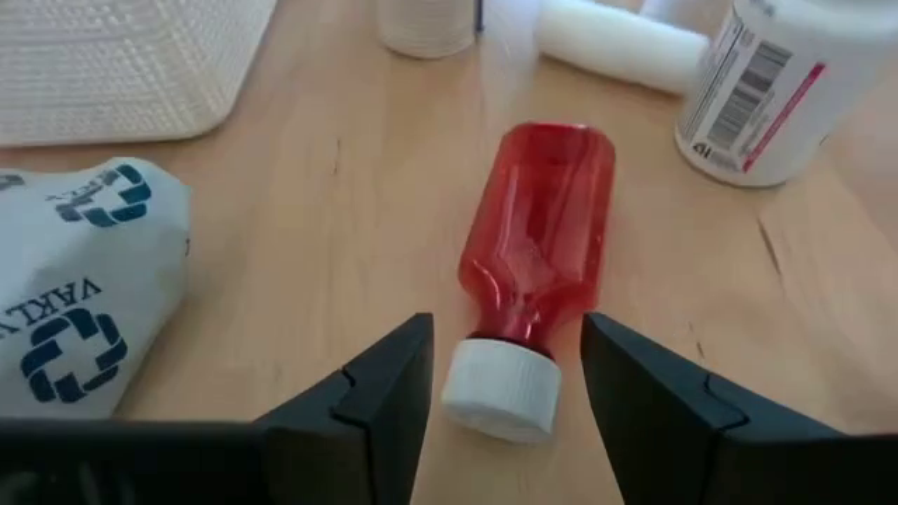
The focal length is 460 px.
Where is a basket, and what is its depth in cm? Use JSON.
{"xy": [122, 69], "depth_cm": 16.4}
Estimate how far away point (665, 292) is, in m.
0.15
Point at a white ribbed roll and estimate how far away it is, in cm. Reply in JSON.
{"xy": [425, 27], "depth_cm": 22.6}
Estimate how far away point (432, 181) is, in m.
0.19
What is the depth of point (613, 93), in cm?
21.7
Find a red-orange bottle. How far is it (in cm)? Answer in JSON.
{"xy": [531, 257], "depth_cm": 13.1}
